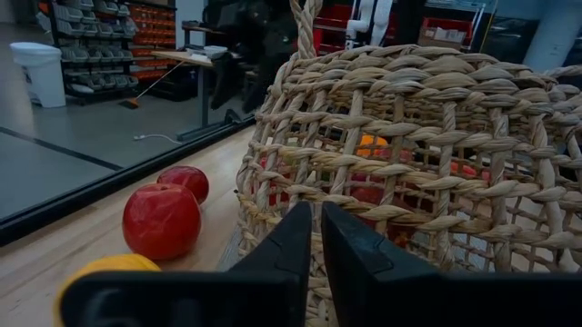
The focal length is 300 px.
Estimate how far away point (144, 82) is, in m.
3.594
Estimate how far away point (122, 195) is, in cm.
39.6
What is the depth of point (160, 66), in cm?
365.7
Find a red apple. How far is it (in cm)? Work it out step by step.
Location: (162, 210)
Opposite edges: (161, 183), (161, 259)
Apparent span = 259 - 183 = 76 px
Real span ~ 7.6 cm
Distance from the camera = focal length * real span / apparent span = 300 * 7.6 / 76 = 30.0 cm
